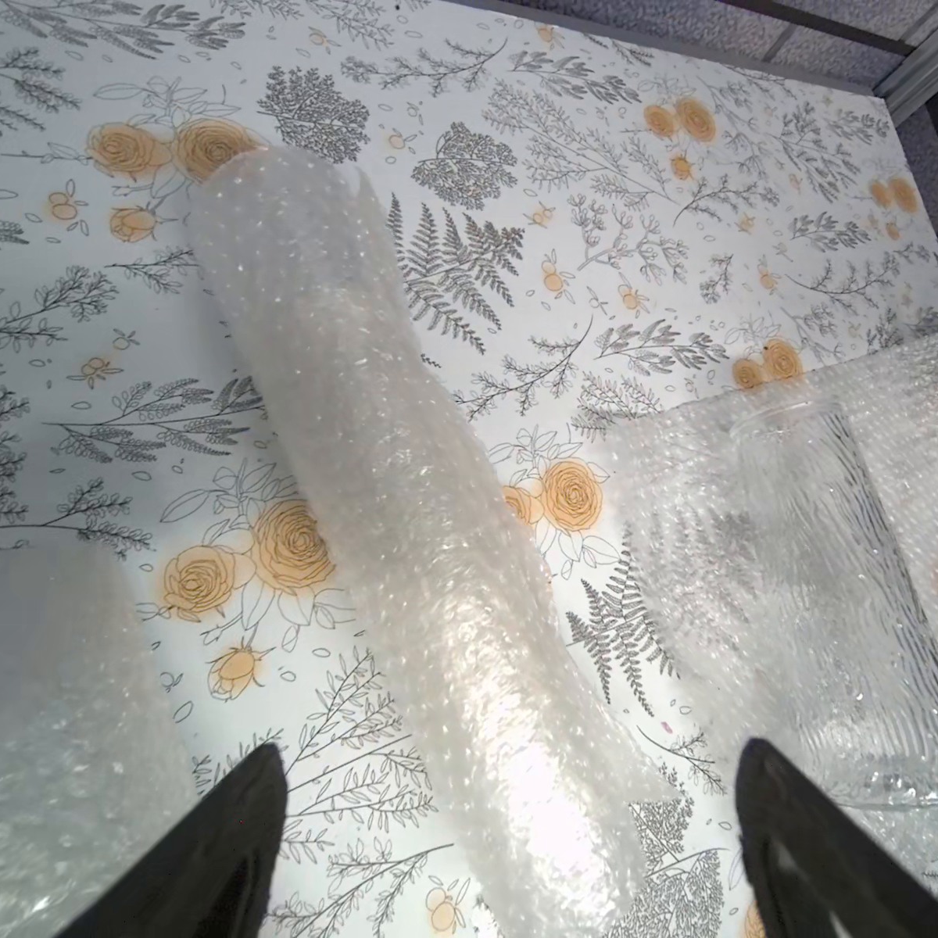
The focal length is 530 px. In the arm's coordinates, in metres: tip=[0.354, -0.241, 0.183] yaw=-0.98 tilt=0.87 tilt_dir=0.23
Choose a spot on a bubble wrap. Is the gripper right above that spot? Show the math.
Bubble wrap: at (535, 767)
Going straight down, the gripper lands at: (365, 700)
Error right in the image ~ 0.053 m
Error up in the image ~ -0.018 m
Image right, in the arm's axes = (cos(yaw), sin(yaw)) = (cos(-0.98), sin(-0.98)) = (0.557, -0.830)
Image up, in the arm's axes = (-sin(yaw), cos(yaw)) = (0.830, 0.557)
Move = error right * image right + error up * image up = 0.053 * (0.557, -0.830) + (-0.018) * (0.830, 0.557) = (0.015, -0.054) m
Goal = tip + move = (0.354, -0.241) + (0.015, -0.054) = (0.369, -0.295) m
Distance to move = sqrt(0.015**2 + (-0.054)**2) = 0.056 m
Lined up (within 0.02 m)? 0.056 >= 0.02, so no
